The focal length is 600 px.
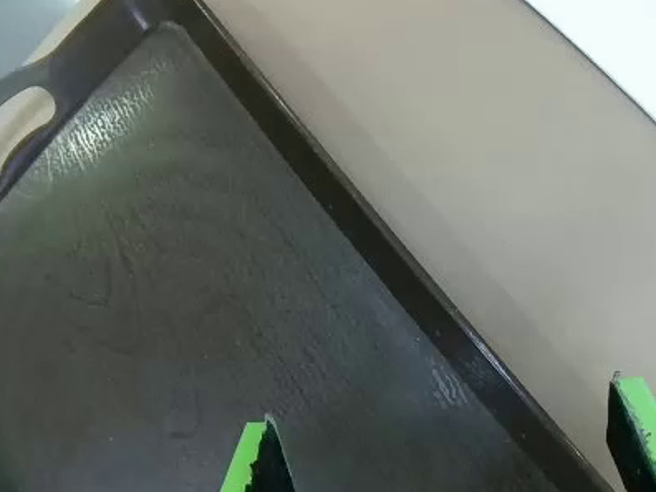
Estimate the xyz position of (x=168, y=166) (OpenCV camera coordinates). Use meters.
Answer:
(-0.077, -0.037, 0.279)

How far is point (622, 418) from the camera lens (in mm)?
119

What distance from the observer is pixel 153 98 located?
28.6 centimetres

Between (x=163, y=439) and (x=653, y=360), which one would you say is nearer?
(x=653, y=360)

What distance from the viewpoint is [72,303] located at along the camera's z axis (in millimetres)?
287

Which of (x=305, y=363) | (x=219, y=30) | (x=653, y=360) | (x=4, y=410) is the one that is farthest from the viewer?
(x=4, y=410)

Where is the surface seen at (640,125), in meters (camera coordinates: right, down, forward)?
(0.129, -0.050, 0.222)

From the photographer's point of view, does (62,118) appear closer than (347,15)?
No

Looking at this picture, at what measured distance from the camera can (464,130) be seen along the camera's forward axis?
0.244m

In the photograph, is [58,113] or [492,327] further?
[58,113]

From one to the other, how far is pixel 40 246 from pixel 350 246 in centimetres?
17.1

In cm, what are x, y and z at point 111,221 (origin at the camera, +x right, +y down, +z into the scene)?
(-10.8, -1.1, 28.5)

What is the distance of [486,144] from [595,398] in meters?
0.114

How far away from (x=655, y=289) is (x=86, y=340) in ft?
0.859

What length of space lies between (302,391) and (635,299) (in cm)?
14.2

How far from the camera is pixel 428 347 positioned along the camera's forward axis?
235 mm

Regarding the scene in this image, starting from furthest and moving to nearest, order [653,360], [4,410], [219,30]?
[4,410]
[219,30]
[653,360]

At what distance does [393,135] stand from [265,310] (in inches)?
3.66

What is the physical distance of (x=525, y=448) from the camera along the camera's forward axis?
0.717 ft

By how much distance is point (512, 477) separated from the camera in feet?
0.722

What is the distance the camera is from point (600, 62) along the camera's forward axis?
0.229m

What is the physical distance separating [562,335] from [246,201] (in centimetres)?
14.6

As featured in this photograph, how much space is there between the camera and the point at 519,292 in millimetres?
231
